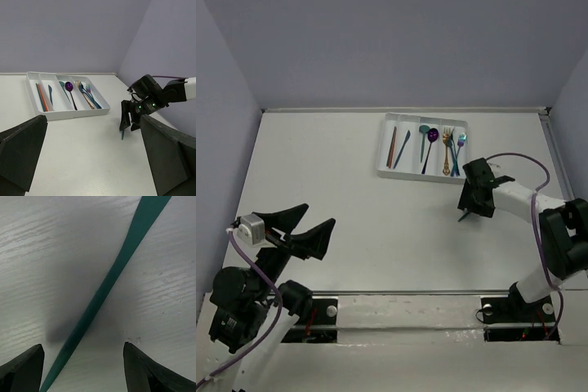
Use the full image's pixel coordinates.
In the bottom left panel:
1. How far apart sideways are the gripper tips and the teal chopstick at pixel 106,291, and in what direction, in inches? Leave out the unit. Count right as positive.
0.6
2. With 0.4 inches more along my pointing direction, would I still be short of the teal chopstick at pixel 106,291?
Yes
